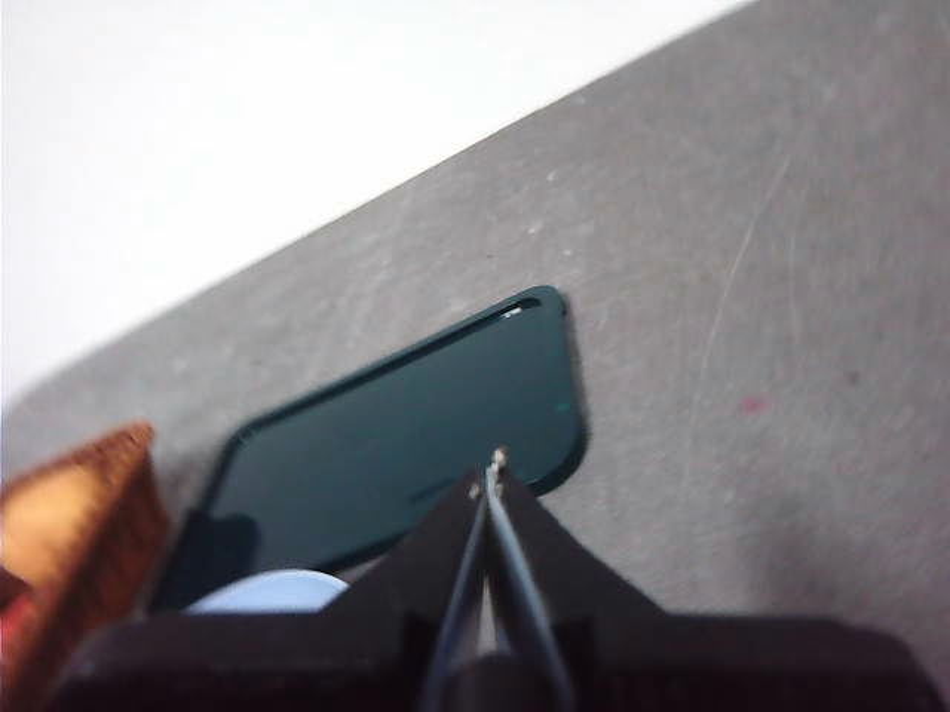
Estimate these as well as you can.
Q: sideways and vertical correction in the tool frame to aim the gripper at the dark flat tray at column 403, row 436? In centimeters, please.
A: left: 4.7, then down: 10.4
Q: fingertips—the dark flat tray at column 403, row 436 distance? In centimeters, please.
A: 25.0
